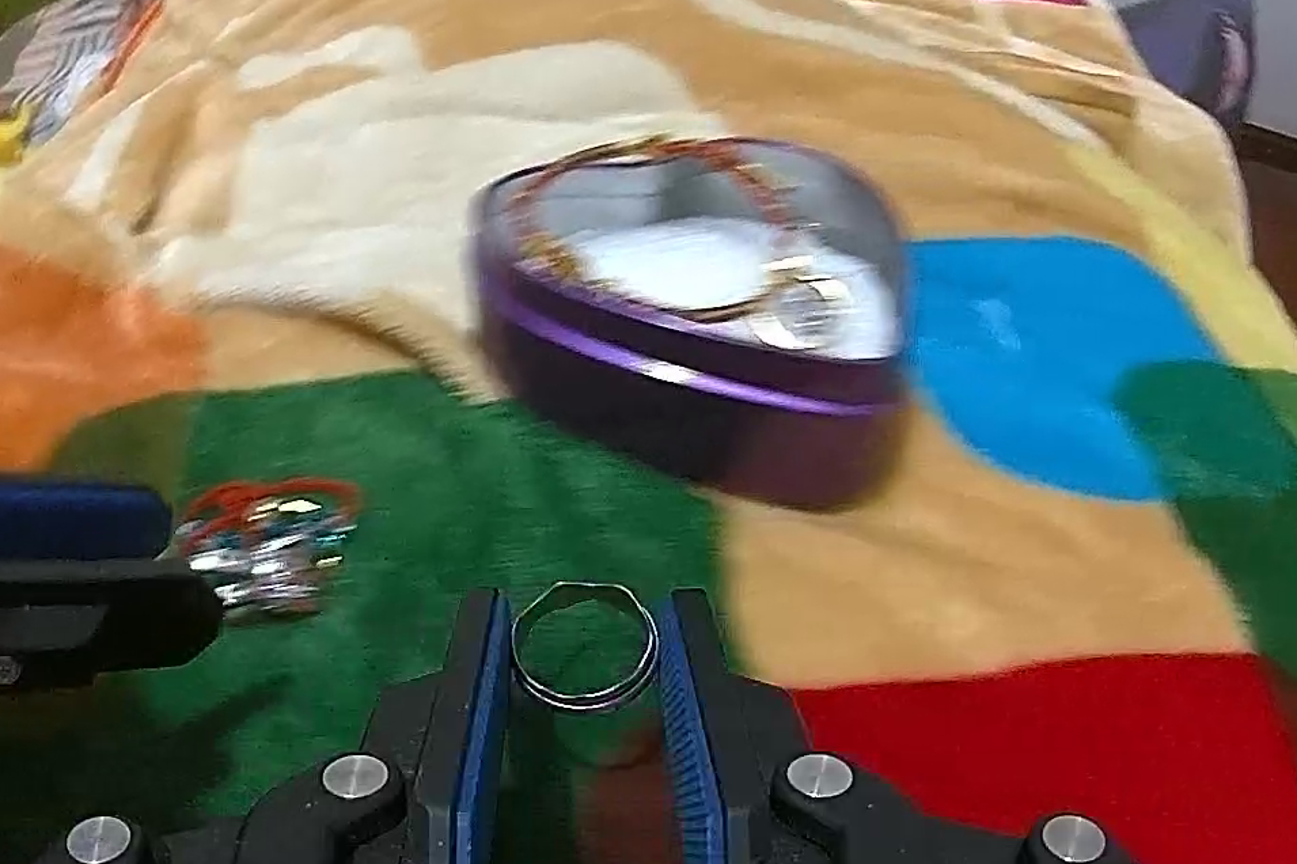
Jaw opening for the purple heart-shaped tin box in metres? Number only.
0.089
